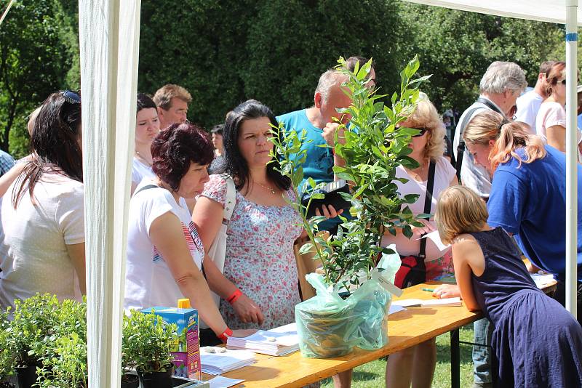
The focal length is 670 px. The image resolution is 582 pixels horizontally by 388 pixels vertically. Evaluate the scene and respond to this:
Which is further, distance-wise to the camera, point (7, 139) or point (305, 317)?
point (7, 139)

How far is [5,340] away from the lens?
6.11 ft

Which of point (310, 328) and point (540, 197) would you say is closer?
point (310, 328)

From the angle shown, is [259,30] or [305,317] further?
[259,30]

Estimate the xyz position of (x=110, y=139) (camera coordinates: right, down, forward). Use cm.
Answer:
(-41, -13, 154)

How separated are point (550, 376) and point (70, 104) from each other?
2258 mm

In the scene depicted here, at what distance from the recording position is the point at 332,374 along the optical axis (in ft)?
7.47

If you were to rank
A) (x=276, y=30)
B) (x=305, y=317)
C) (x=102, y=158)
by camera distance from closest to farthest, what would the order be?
(x=102, y=158) → (x=305, y=317) → (x=276, y=30)

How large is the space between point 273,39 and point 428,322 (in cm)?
1176

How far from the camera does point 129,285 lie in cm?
266

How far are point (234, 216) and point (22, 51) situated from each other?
16.9 metres

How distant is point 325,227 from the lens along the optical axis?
3850 millimetres

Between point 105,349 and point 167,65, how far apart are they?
1383 cm

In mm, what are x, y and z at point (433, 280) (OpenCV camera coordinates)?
(788, 478, 3723)

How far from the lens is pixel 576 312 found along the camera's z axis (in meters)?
3.21

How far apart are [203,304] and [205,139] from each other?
27.8 inches

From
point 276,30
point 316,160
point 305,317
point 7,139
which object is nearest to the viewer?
point 305,317

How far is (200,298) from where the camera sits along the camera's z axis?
2709 millimetres

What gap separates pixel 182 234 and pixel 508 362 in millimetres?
1550

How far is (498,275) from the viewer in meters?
3.01

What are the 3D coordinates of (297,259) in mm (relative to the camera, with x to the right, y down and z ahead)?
(36, 342, 3490)

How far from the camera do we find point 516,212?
3.27m

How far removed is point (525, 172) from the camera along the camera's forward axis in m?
3.28
